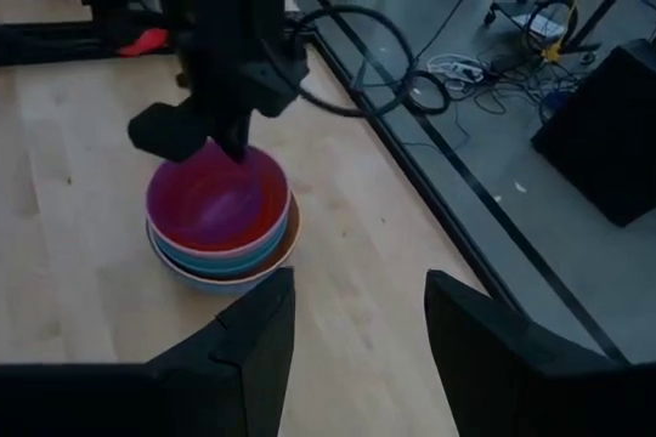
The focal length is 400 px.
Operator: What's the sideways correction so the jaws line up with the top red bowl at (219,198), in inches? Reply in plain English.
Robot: The side offset from the fingertips to the top red bowl at (219,198) works out to 4.9 in to the left.
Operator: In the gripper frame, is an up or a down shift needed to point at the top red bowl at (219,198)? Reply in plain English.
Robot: For pointing at the top red bowl at (219,198), the required vertical shift in the gripper frame is down.
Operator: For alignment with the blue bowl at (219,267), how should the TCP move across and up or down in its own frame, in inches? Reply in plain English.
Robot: The sideways and vertical offset from the gripper's axis to the blue bowl at (219,267) is 4.3 in to the left and 5.2 in down.
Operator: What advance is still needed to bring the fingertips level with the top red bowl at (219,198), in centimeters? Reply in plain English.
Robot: The forward offset of the top red bowl at (219,198) from the gripper's fingertips along the gripper's pointing direction is 34.9 cm.
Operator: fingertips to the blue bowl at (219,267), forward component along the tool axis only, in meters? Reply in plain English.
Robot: In the gripper's forward direction, the gap from the tips to the blue bowl at (219,267) measures 0.266 m.
